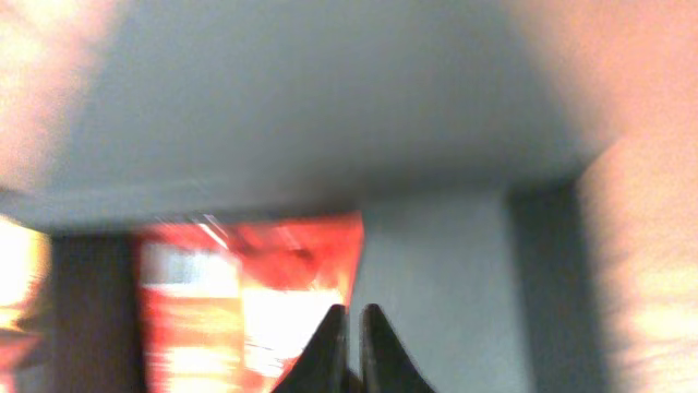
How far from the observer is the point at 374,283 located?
201mm

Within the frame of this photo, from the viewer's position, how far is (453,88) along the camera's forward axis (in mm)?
212

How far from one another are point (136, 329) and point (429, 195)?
18.5 cm

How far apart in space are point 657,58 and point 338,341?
0.26 meters

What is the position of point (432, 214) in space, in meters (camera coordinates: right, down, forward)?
(0.046, 0.010, 0.205)

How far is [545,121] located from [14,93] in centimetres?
32.4

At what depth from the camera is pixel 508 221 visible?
0.20 meters

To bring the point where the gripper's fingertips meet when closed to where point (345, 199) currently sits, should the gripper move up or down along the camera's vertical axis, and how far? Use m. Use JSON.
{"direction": "up", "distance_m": 0.032}

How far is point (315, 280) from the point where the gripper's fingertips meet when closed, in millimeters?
102

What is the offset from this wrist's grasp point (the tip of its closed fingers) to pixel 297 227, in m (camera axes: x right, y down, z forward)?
(-0.030, -0.016, 0.109)

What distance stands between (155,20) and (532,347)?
29.8cm

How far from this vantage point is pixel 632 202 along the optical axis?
20.3 centimetres

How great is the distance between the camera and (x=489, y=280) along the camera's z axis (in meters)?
0.20

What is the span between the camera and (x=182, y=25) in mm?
220

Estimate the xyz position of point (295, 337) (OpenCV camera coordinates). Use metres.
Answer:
(-0.031, 0.076, 0.191)

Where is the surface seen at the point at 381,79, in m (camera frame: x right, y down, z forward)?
(0.018, -0.071, 0.214)

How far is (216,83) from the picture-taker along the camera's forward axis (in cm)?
21.5

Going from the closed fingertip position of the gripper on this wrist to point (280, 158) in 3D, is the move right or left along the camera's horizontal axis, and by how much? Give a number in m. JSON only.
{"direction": "left", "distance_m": 0.041}

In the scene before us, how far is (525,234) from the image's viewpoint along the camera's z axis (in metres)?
0.20

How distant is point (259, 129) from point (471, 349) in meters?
0.18

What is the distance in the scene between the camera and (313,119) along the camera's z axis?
21.2cm

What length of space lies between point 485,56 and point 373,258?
139mm
